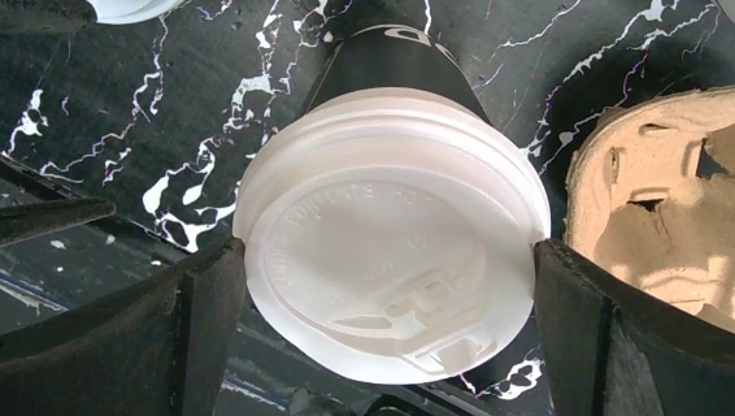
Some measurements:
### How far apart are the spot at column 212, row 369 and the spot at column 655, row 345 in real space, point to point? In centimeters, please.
Best guess: 9.3 cm.

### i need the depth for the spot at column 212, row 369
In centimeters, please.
Estimated at 12.9 cm.

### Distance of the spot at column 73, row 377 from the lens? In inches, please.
About 3.0 in.

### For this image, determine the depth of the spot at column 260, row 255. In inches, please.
It's about 5.8 in away.

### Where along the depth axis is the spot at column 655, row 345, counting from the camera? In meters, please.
That's 0.076 m.

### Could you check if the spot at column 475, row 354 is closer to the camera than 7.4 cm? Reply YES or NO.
NO

